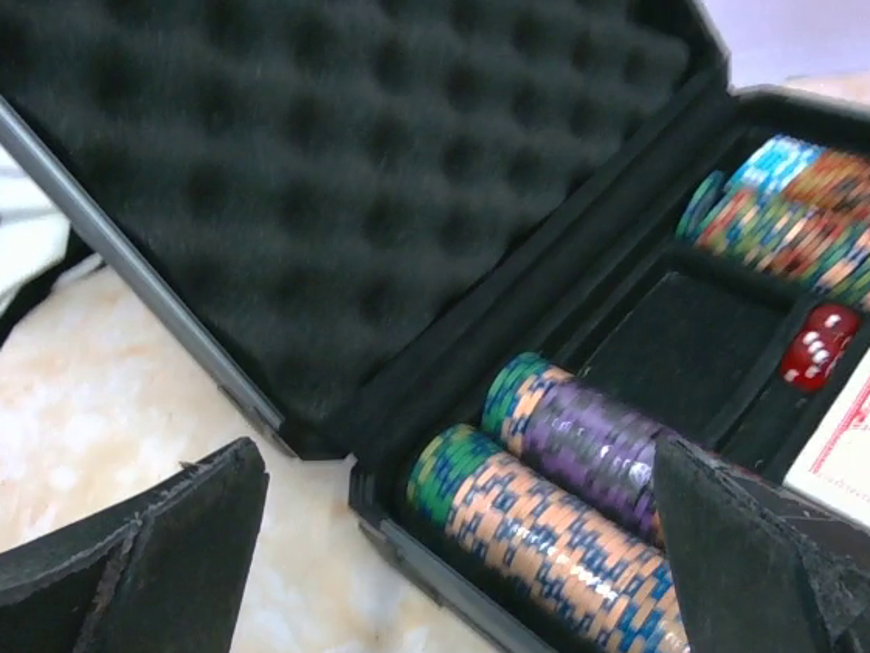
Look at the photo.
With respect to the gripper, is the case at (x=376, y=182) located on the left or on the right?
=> left
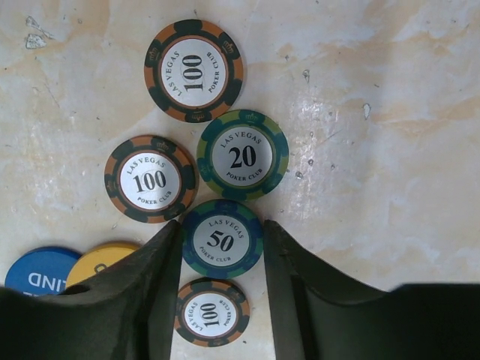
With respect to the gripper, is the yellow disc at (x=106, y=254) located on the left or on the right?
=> left
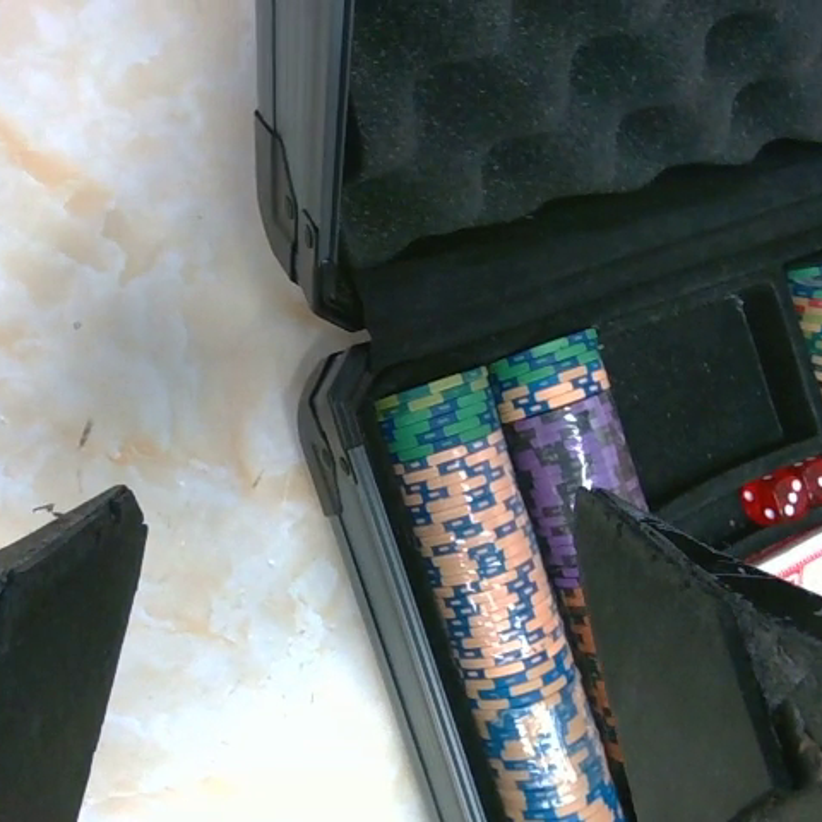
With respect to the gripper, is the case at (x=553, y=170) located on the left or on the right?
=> right
